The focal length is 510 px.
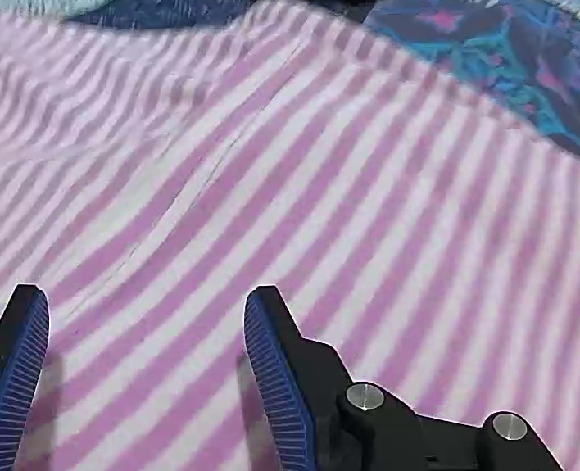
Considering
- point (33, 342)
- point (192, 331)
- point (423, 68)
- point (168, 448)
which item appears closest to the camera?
point (33, 342)

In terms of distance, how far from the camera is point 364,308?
0.515 feet

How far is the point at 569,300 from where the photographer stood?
169mm

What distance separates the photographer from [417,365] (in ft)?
0.482

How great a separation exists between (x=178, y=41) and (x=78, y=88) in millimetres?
65

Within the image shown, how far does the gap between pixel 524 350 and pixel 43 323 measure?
14.7 centimetres

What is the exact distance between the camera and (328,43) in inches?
10.04

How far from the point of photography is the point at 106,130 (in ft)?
0.745

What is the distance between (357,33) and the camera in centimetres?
26.6

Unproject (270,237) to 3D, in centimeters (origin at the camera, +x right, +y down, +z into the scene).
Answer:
(-0.6, 0.1, 16.9)

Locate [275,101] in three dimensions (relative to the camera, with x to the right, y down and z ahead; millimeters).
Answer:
(-5, -56, 210)

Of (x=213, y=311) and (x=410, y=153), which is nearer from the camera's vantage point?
(x=213, y=311)

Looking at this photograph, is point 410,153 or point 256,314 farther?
point 410,153

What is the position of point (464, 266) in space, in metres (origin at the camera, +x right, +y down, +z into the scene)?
(0.063, 0.012, 0.172)

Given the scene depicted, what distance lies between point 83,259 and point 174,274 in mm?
33

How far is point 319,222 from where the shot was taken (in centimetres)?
17.5

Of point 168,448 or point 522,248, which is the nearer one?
point 168,448

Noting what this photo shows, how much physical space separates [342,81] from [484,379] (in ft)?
0.472

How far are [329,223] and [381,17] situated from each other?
0.201m

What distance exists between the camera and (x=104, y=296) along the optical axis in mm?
150

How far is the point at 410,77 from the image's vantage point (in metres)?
0.251

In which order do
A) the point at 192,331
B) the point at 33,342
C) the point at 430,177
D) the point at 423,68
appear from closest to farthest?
the point at 33,342
the point at 192,331
the point at 430,177
the point at 423,68

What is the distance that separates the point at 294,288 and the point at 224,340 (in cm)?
2.8
